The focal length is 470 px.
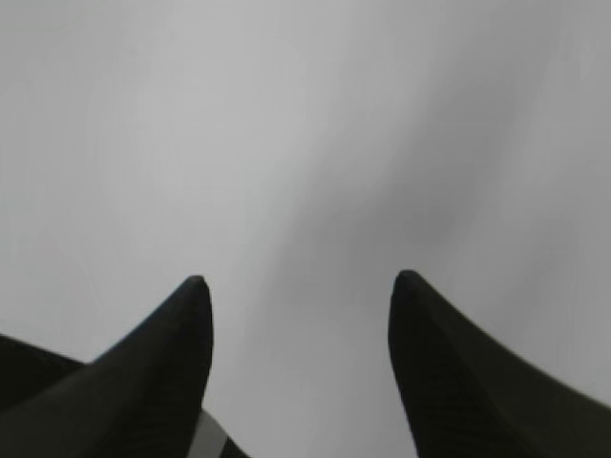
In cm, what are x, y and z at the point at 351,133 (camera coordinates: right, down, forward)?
(2.0, -3.5, 20.9)

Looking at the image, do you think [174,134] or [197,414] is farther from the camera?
[174,134]

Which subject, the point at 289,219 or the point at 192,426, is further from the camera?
the point at 289,219

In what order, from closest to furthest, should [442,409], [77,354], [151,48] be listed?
[442,409]
[151,48]
[77,354]

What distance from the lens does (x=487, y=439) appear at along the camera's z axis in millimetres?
65

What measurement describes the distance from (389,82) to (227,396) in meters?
0.174

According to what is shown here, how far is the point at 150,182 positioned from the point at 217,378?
0.342 feet

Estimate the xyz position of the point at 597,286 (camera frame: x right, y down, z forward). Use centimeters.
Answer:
(14.0, 3.6, 22.8)

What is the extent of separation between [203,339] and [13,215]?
157 mm

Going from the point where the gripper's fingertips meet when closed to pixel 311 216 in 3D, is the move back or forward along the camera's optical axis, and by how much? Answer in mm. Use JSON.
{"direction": "forward", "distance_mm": 97}

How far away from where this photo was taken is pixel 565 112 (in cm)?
20.8

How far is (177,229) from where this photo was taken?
21.9 centimetres

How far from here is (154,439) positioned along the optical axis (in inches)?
3.07

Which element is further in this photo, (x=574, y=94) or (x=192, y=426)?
(x=574, y=94)

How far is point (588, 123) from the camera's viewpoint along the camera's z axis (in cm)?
20.9

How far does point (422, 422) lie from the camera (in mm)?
98

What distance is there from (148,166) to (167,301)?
0.124 metres

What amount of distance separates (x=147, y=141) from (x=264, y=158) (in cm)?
5.3

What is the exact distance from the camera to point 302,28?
0.198 meters

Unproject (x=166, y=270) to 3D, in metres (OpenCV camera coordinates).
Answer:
(-0.067, 0.028, 0.224)

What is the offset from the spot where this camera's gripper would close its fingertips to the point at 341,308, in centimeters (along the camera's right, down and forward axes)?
(1.8, 2.2, 10.9)

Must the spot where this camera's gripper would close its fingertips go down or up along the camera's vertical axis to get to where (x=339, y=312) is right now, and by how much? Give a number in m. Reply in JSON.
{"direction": "down", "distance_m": 0.024}

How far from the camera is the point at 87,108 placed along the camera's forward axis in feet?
0.675

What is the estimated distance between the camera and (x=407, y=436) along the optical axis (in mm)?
248

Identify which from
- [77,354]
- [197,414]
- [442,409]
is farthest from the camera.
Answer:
[77,354]

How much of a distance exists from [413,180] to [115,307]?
0.155 m

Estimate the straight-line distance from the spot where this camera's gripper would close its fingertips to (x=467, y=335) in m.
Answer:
0.046
